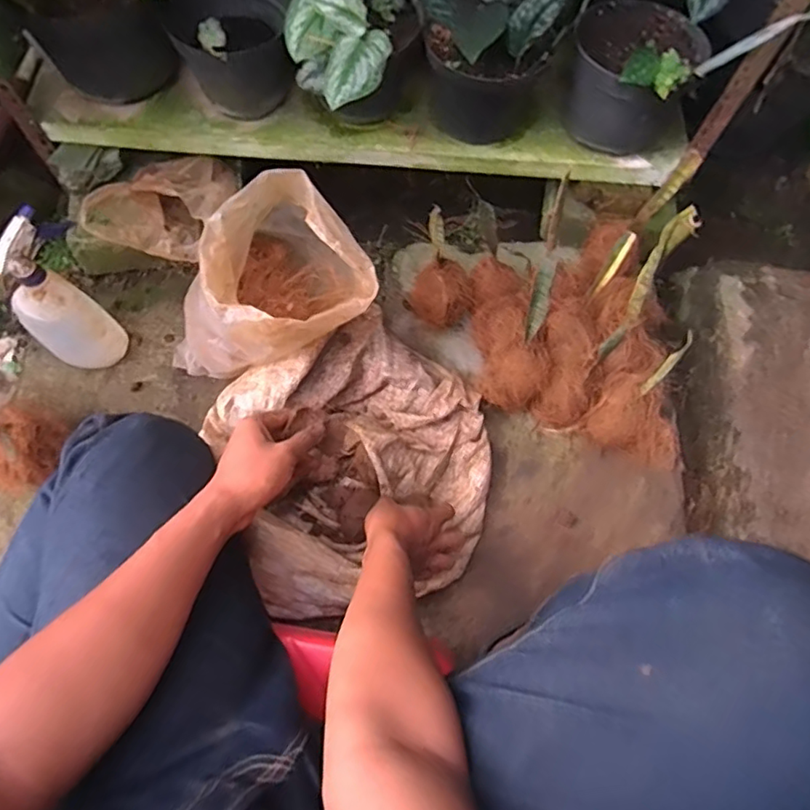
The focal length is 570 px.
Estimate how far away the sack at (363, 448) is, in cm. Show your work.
Opposite edges: (325, 336), (421, 596)
Physical size ≈ 37.2 cm
Apparent size = √((421 − 325)² + (596 − 336)²) = 277 px
Depth = focal length × physical size / apparent size = 570 × 37.2 / 277 = 76.5 cm
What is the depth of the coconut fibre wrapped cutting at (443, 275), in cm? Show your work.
Opposite edges: (440, 210), (413, 313)
Physical size ≈ 16.0 cm
Apparent size = √((440 − 413)² + (313 − 210)²) = 106 px
Depth = focal length × physical size / apparent size = 570 × 16.0 / 106 = 86.0 cm
